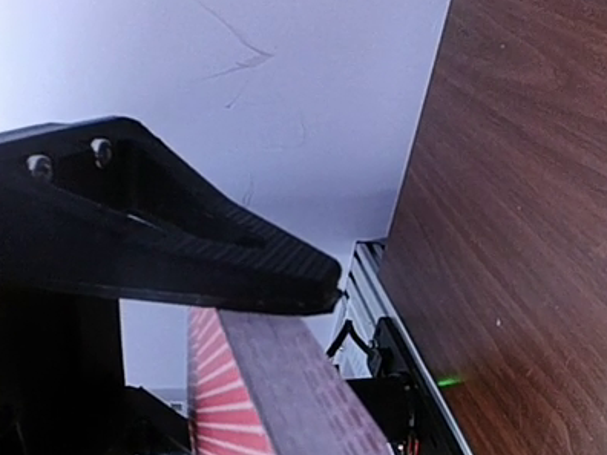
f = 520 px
Operator: How much greater is the camera distance to the spot at (433, 311) than to the spot at (569, 311)? [centimetres] Just the number.
Robot: 16.4
Operator: I'm trying to figure out if the spot at (480, 343) or the spot at (100, 233) is closer to the camera. Which?
Robot: spot at (100, 233)
Operator: how much behind the spot at (564, 319) is the spot at (138, 103)
[centimetres] Just the number.
Robot: 20.7
Operator: What is the Euclidean distance between the spot at (564, 319) and the spot at (480, 343)? [centimetres] Just the number.
Robot: 9.7
Operator: Estimate depth: the spot at (555, 374). [centimetres] Just the number.
Robot: 28.0
Operator: How far are the spot at (555, 374) and the spot at (138, 103) from each other? [centimetres] Just the number.
Robot: 43.0
